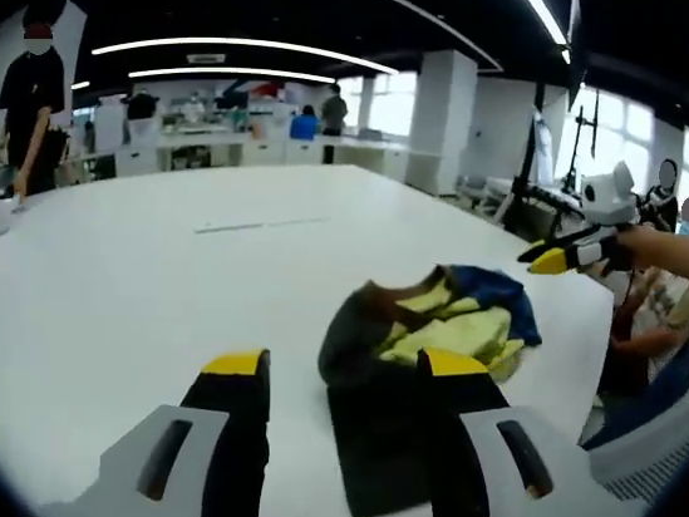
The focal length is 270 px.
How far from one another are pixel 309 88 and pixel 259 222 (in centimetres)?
616.5

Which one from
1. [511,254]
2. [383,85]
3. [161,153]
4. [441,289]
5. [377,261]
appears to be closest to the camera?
[441,289]

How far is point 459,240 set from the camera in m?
0.55

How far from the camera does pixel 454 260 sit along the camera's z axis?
1.497 ft

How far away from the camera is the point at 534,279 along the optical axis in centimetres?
42.0

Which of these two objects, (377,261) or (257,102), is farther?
(257,102)

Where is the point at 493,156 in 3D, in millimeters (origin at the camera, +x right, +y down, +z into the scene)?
(2539, -1686, 3747)

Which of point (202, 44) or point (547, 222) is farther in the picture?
point (202, 44)

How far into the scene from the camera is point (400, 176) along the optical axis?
126.19 inches

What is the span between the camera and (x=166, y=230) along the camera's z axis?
0.42 m

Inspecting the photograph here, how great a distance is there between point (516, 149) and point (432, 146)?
146.1 cm

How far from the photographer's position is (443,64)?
3152mm

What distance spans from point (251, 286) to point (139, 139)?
7.523 ft

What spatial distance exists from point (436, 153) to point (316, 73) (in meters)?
3.66

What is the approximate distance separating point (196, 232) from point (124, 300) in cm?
20.8

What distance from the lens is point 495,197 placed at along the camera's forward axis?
7.229ft

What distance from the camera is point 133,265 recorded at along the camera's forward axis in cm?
30.9

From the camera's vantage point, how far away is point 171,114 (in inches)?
155.16

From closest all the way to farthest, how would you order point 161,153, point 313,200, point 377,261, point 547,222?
point 377,261, point 313,200, point 547,222, point 161,153

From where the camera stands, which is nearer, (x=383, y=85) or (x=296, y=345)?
(x=296, y=345)

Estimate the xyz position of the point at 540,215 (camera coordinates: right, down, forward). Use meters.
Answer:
(1.445, -0.292, 1.554)

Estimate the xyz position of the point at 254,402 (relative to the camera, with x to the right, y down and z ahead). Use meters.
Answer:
(-0.028, 0.046, 0.072)

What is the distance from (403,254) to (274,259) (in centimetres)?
21.7
